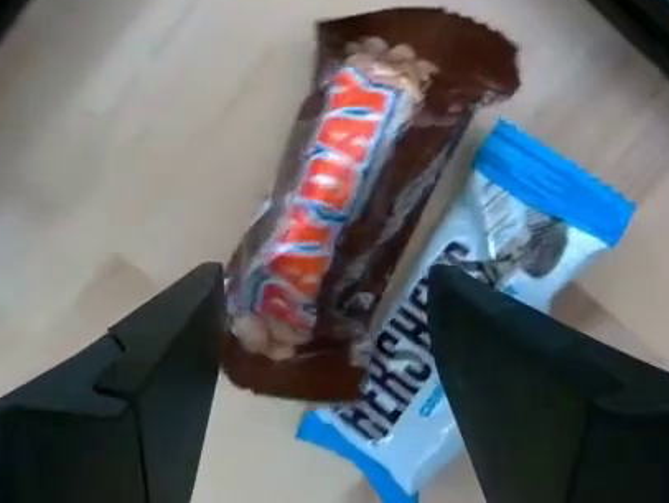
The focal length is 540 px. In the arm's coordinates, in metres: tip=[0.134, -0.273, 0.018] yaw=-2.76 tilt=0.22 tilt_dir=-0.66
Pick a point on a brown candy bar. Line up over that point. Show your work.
Brown candy bar: pixel (416, 65)
Where the gripper would land: (341, 260)
Error right in the image: about 0.014 m
Error up in the image: about 0.045 m
Image right, in the arm's axes = (cos(yaw), sin(yaw)) = (cos(-2.76), sin(-2.76)) = (-0.928, -0.372)
Image up, in the arm's axes = (-sin(yaw), cos(yaw)) = (0.372, -0.928)
Move = error right * image right + error up * image up = 0.014 * (-0.928, -0.372) + 0.045 * (0.372, -0.928) = (0.004, -0.047) m
Target = tip + move = (0.134, -0.273) + (0.004, -0.047) = (0.138, -0.320) m
Distance to move = sqrt(0.004^2 + (-0.047)^2) = 0.047 m
Lined up already (within 0.02 m)? 0.047 >= 0.02, so no
